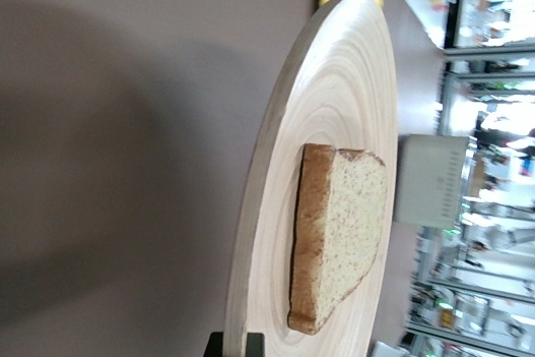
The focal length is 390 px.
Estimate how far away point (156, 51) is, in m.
0.29
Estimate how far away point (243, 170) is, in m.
0.42
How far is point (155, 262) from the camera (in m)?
0.32
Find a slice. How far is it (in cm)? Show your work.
Position in the image: (342, 184)
Endpoints: (326, 321), (348, 150)
Span in the image = √((348 - 326)² + (321 - 150)²) = 172 px
Actual span ≈ 10.9 cm
Depth = focal length × actual span / span in the image = 390 × 10.9 / 172 = 24.7 cm
